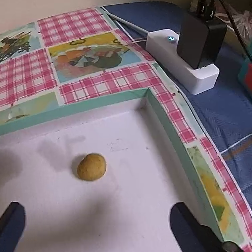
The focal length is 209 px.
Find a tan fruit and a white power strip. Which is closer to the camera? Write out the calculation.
Tan fruit: at (91, 167), depth ≈ 17.4 cm
White power strip: at (182, 65), depth ≈ 22.9 cm
Comparison: 17.4 < 22.9
Closer to the camera: tan fruit
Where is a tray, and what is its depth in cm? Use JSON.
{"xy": [131, 119], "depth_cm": 21.6}
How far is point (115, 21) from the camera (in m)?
0.335
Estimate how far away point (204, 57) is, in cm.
20.3
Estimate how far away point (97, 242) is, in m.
0.160
